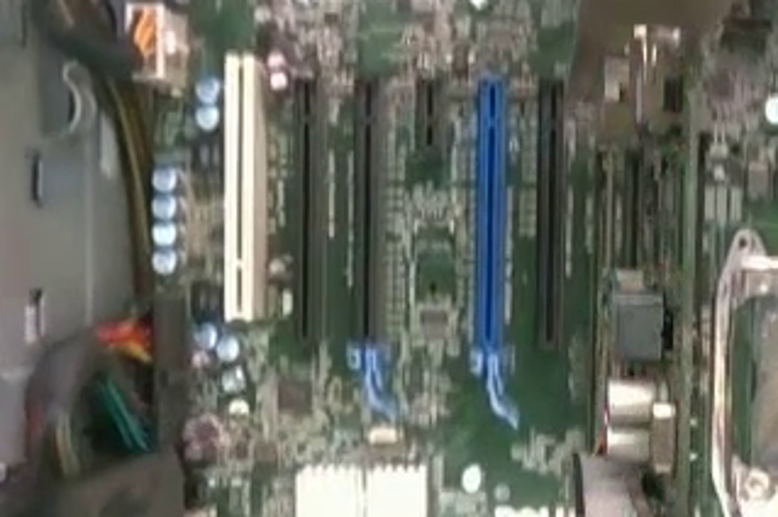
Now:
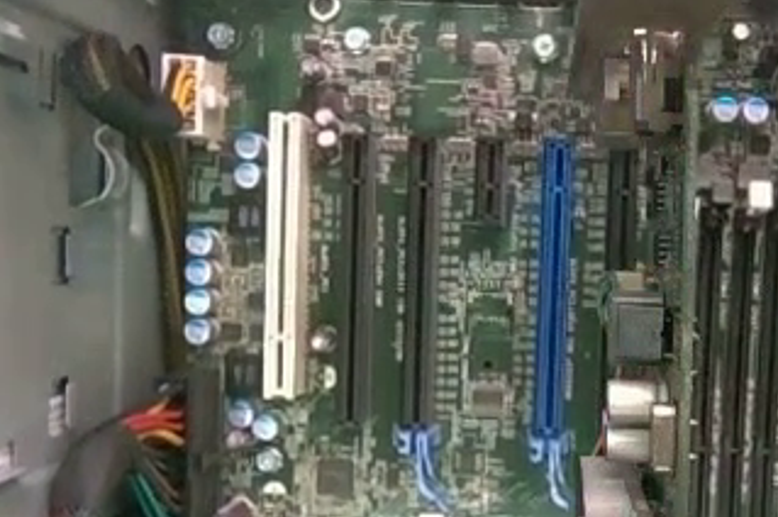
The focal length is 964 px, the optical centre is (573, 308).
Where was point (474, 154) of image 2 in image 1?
[415, 95]
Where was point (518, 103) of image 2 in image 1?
[455, 47]
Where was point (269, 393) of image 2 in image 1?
[231, 316]
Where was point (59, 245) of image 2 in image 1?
[32, 169]
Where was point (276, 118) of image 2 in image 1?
[232, 62]
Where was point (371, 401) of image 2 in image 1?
[326, 323]
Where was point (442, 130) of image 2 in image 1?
[385, 73]
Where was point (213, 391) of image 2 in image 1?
[180, 317]
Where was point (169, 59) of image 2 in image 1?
[132, 8]
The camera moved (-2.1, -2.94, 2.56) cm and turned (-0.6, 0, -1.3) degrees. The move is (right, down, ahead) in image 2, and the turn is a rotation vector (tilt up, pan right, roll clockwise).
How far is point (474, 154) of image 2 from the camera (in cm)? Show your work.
Same point in image 1: (415, 95)
Lens distortion: small
Corrected for the turn = (415, 95) rotated by (0.6, 0, 1.3) degrees = (420, 81)
Shift in y = 81 - 154 = -73 px
Pixels from centre = 81 - 308 = -227 px
Depth = (focal length * move down - pixels from centre * move ahead) / shift = (964 * (-2.94) - (-227) * 2.56) / (-73) = (-2834.16 - (-581.12)) / (-73) = -2253.04 / (-73) = 30.9 cm
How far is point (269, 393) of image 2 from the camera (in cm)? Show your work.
Same point in image 1: (231, 316)
Lens distortion: small
Corrected for the turn = (231, 316) rotated by (0.6, 0, 1.3) degrees = (231, 298)
Shift in y = 298 - 393 = -95 px
Pixels from centre = 298 - 308 = -10 px
Depth = (focal length * move down - pixels from centre * move ahead) / shift = (964 * (-2.94) - (-10) * 2.56) / (-95) = (-2834.16 - (-25.6)) / (-95) = -2808.56 / (-95) = 29.6 cm
